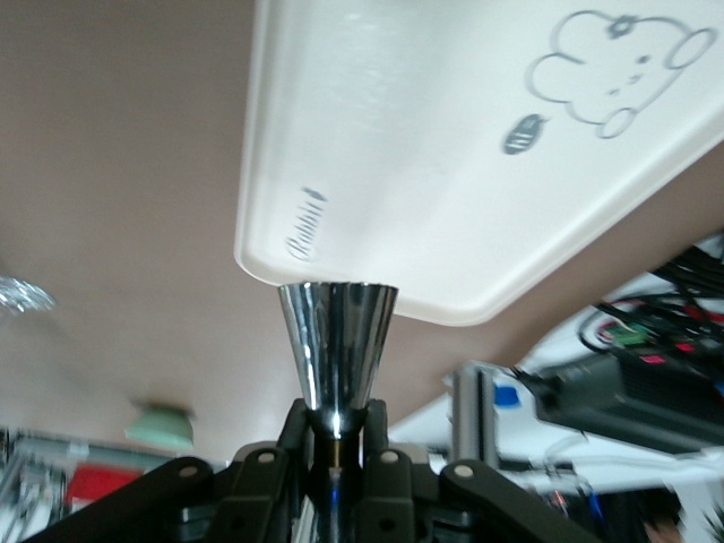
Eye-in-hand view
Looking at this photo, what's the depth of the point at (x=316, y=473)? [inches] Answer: 5.4 in
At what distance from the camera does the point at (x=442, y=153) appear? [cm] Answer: 25.0 cm
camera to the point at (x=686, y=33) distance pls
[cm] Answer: 18.1 cm
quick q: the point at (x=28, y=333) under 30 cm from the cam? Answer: No
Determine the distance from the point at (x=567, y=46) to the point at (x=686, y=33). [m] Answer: 0.046 m
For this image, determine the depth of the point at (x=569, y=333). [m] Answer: 0.425 m
